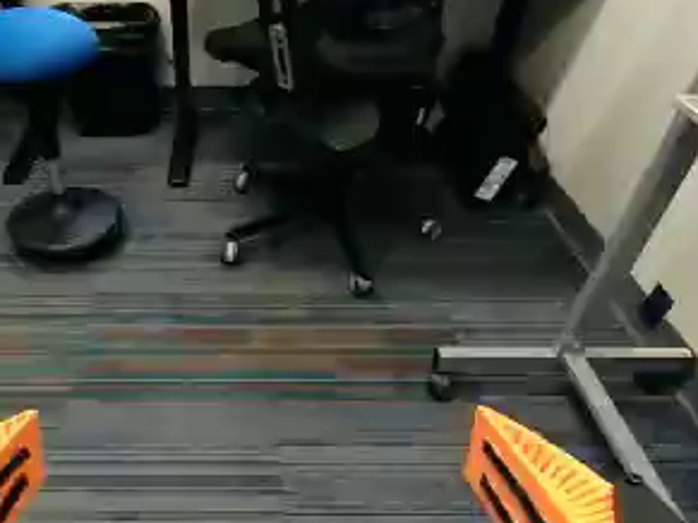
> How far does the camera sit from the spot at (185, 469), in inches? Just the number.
41.5
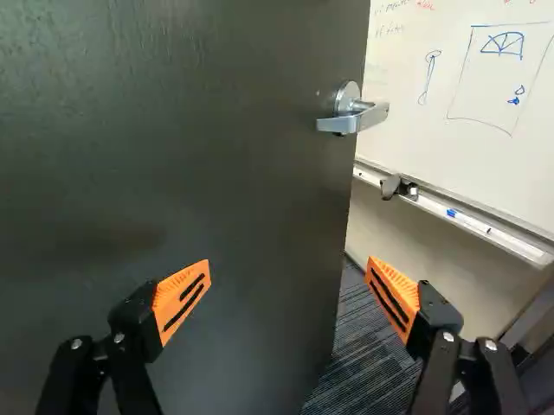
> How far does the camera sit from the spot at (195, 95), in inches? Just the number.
6.4
